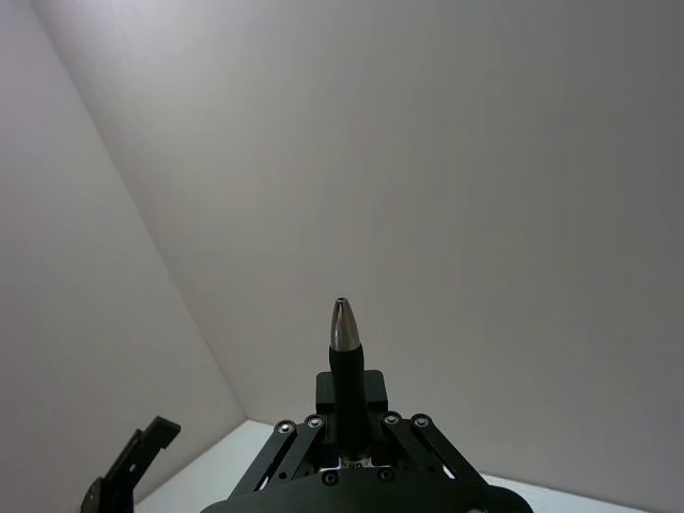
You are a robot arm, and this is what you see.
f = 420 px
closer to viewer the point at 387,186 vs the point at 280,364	The point at 387,186
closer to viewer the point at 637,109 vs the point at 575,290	The point at 637,109
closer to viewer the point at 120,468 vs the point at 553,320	The point at 120,468
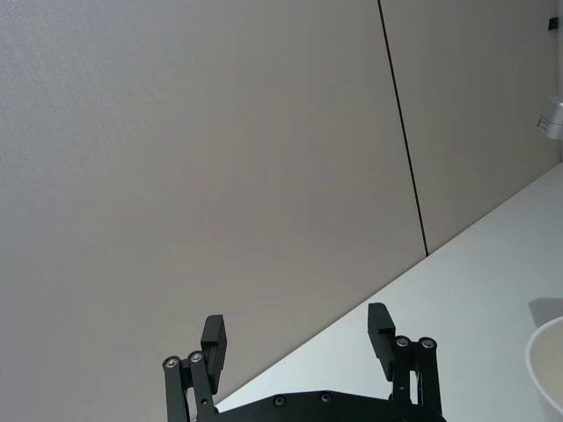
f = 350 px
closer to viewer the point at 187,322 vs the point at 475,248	The point at 187,322
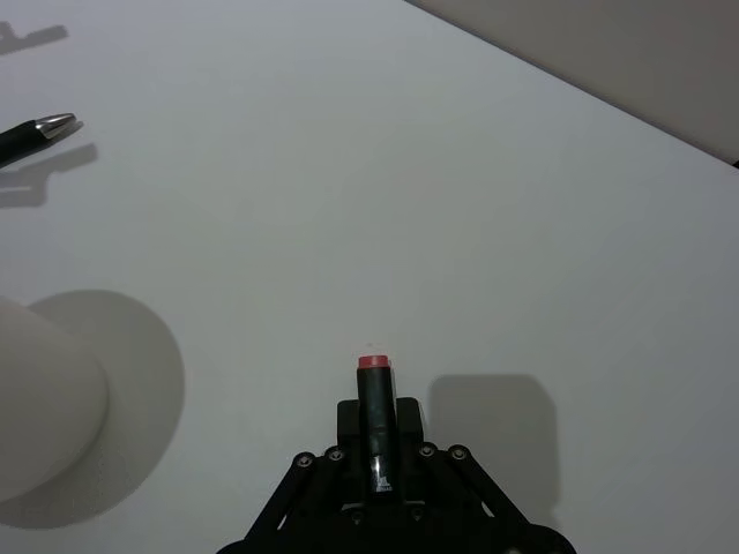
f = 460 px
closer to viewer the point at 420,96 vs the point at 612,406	The point at 612,406
